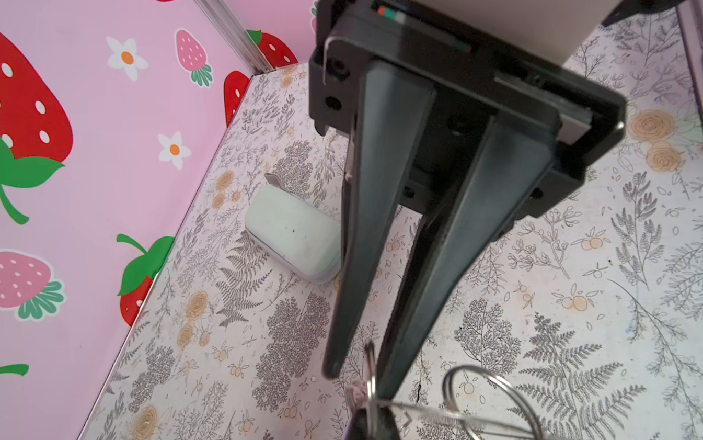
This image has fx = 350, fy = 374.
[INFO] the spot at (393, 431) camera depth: 8.1 centimetres.
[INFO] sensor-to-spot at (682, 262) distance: 27.7 centimetres.
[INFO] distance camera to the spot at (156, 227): 63.5 centimetres.
